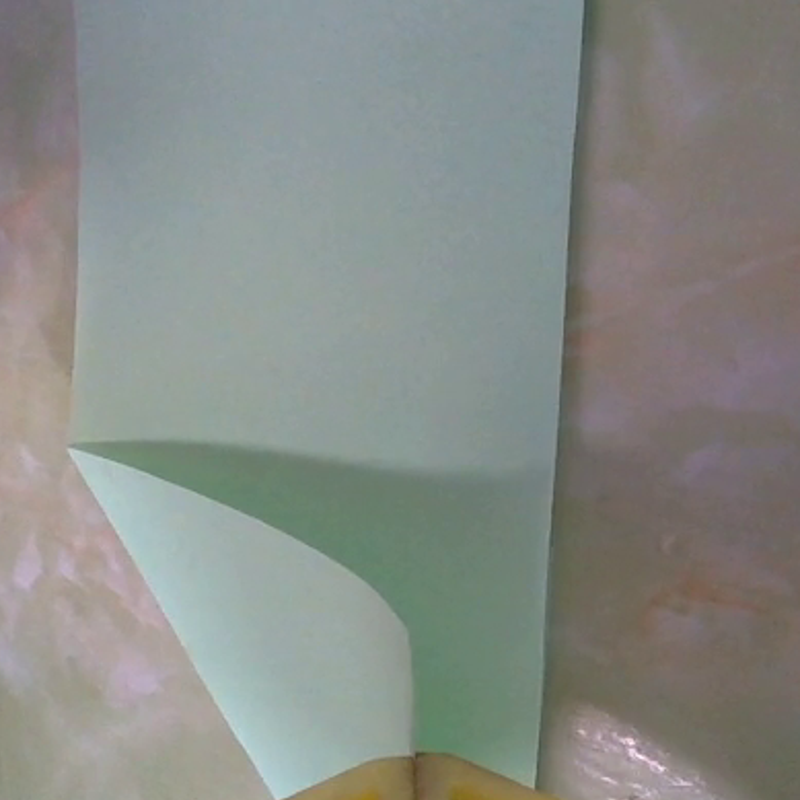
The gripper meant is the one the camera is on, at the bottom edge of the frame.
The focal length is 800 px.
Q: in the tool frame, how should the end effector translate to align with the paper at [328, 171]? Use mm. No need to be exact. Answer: 13 left; 64 up
